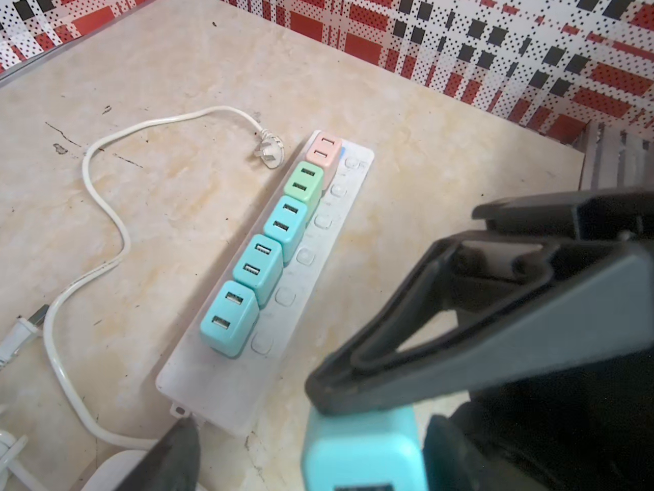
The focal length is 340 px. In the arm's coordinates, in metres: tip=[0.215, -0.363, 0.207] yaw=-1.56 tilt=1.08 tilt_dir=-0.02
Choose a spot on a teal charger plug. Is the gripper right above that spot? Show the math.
Teal charger plug: pixel (362, 466)
Going straight down, the gripper lands at: (308, 440)
Error right in the image ~ 0.010 m
Error up in the image ~ -0.007 m
Image right, in the arm's axes = (cos(yaw), sin(yaw)) = (cos(-1.56), sin(-1.56)) = (0.011, -1.000)
Image up, in the arm's axes = (-sin(yaw), cos(yaw)) = (1.000, 0.011)
Move = error right * image right + error up * image up = 0.010 * (0.011, -1.000) + (-0.007) * (1.000, 0.011) = (-0.007, -0.010) m
Target = tip + move = (0.215, -0.363) + (-0.007, -0.010) = (0.208, -0.373) m
Distance to move = sqrt((-0.007)**2 + (-0.010)**2) = 0.012 m
Lined up (within 0.02 m)? 0.012 < 0.02, so yes
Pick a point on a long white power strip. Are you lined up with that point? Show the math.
Long white power strip: pixel (217, 388)
Going straight down, the gripper lands at: (308, 440)
Error right in the image ~ -0.060 m
Error up in the image ~ 0.053 m
Image right, in the arm's axes = (cos(yaw), sin(yaw)) = (cos(-1.56), sin(-1.56)) = (0.011, -1.000)
Image up, in the arm's axes = (-sin(yaw), cos(yaw)) = (1.000, 0.011)
Move = error right * image right + error up * image up = -0.060 * (0.011, -1.000) + 0.053 * (1.000, 0.011) = (0.052, 0.061) m
Target = tip + move = (0.215, -0.363) + (0.052, 0.061) = (0.267, -0.302) m
Distance to move = sqrt(0.052**2 + 0.061**2) = 0.080 m
Lined up (within 0.02 m)? 0.080 >= 0.02, so no
